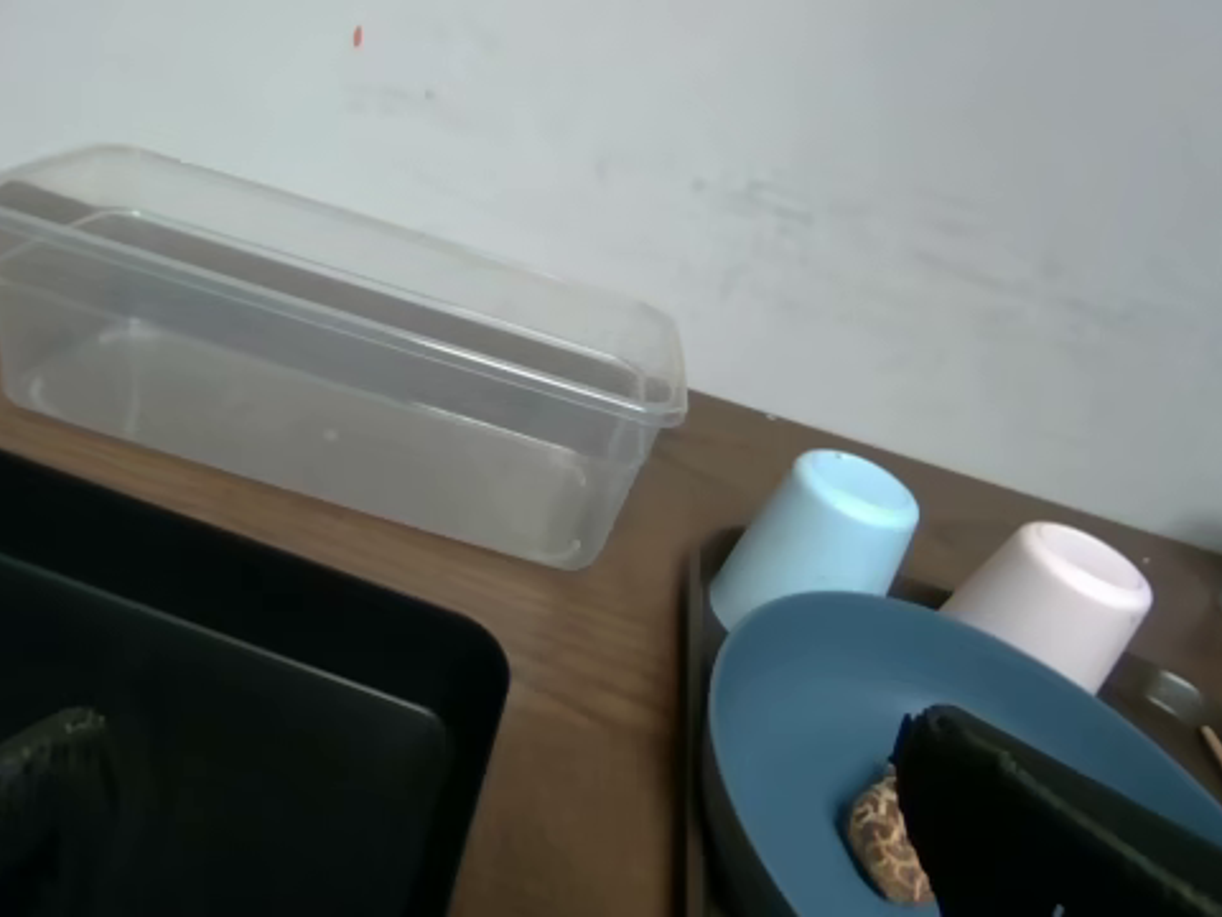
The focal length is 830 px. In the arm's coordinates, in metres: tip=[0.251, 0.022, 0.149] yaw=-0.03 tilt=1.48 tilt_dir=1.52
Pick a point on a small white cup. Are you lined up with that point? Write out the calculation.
Small white cup: pixel (1057, 594)
Where the gripper would land if lowered straight down: below the picture
Error right in the picture ≈ 0.259 m
Error up in the picture ≈ 0.200 m
Picture right, in the arm's axes = (cos(yaw), sin(yaw)) = (cos(-0.03), sin(-0.03)) = (1.000, -0.030)
Picture up, in the arm's axes = (-sin(yaw), cos(yaw)) = (0.030, 1.000)
Move = error right × picture right + error up × picture up = 0.259 × (1.000, -0.030) + 0.200 × (0.030, 1.000) = (0.265, 0.192) m
New position = tip + move = (0.251, 0.022) + (0.265, 0.192) = (0.516, 0.214) m
Length of the move = √(0.265² + 0.192²) = 0.327 m
Lined up (within 0.02 m)? 0.327 ≥ 0.02, so no
